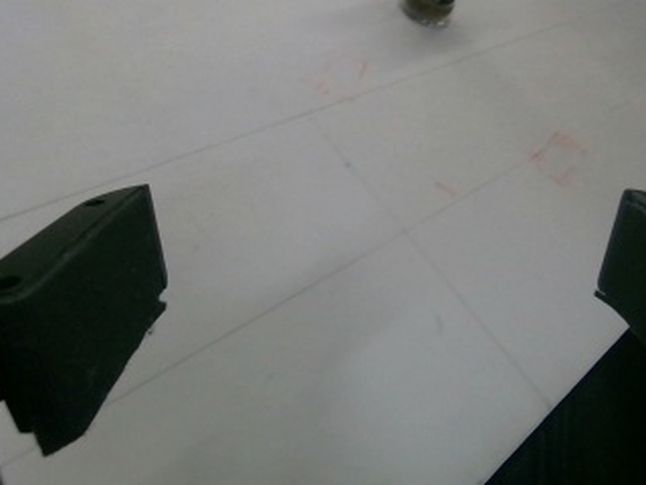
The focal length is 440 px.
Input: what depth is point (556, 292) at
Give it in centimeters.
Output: 21.9
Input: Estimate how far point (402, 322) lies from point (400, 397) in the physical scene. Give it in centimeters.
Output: 3.3
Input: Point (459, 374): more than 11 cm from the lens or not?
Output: yes
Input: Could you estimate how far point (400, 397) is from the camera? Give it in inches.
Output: 7.0
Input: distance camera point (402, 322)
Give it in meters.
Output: 0.195
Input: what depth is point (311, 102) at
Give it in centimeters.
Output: 25.8
